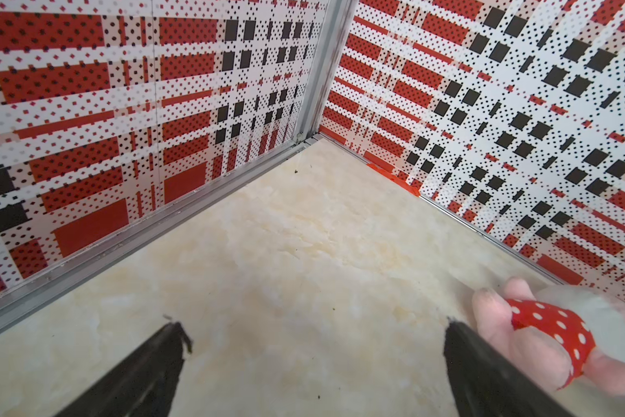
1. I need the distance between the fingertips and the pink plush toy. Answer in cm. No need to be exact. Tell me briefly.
About 31 centimeters straight-line.
